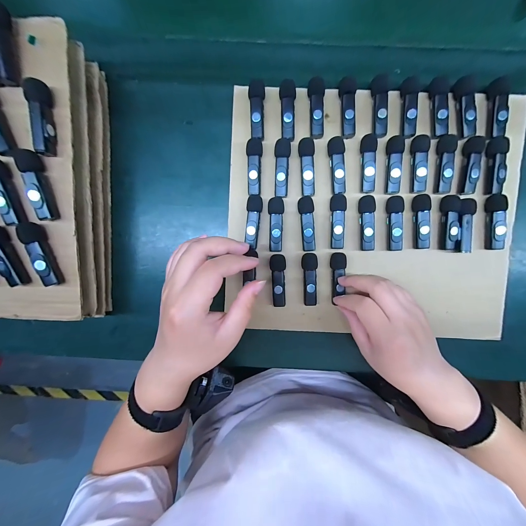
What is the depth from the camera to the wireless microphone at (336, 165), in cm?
27.6
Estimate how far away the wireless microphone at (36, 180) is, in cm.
22.4
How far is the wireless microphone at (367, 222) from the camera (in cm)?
28.1
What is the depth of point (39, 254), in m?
0.225
